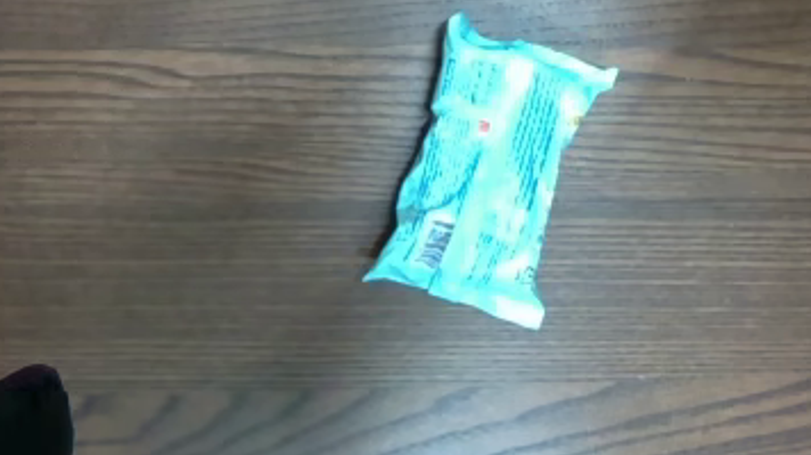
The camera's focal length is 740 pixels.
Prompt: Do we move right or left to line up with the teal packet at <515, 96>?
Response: right

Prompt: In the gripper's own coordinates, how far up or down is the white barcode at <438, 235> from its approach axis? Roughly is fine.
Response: 11cm down

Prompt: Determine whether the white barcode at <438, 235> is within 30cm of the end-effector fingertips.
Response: yep

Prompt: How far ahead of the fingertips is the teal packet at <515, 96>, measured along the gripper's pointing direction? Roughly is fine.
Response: 23cm

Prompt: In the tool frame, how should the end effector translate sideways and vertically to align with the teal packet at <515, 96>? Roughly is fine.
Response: 3cm right, 5cm down

